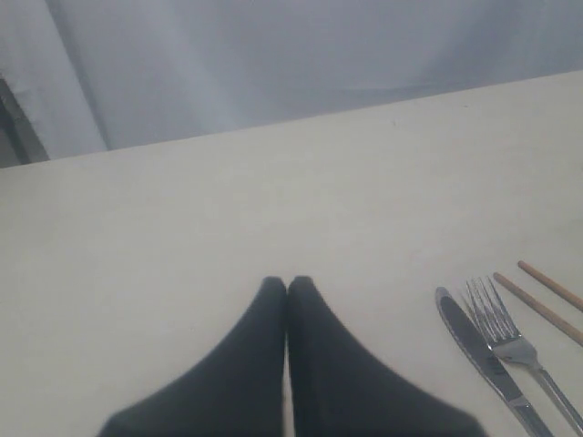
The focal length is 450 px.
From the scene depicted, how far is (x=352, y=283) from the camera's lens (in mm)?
380

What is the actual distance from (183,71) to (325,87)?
0.247m

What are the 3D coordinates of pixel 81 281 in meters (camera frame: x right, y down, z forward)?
(-0.195, 0.078, 0.423)

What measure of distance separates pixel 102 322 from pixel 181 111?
18.79 inches

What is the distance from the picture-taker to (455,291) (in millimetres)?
360

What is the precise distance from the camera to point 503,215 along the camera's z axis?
43.1 cm

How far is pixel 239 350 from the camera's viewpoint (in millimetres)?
78

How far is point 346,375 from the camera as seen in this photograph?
6.9 centimetres

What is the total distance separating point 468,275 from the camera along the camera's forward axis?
0.372m

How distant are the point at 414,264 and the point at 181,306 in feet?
0.668

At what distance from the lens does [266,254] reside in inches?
16.72

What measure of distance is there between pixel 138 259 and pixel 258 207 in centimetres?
13.4

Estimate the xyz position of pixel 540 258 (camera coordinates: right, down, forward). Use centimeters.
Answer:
(21.0, 5.0, 37.9)

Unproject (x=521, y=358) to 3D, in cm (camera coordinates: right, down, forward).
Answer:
(15.4, 10.7, 30.2)

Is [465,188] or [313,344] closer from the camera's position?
[313,344]

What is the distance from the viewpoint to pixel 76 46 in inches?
28.03

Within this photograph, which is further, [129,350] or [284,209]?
[284,209]

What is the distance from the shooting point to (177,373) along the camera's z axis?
32.7 centimetres

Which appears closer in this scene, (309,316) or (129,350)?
(309,316)

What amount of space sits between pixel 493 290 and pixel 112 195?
1.414 feet

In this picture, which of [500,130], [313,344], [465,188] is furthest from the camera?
[500,130]

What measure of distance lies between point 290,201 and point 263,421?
1.445ft

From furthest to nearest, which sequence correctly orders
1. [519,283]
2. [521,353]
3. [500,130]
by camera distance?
[500,130], [519,283], [521,353]
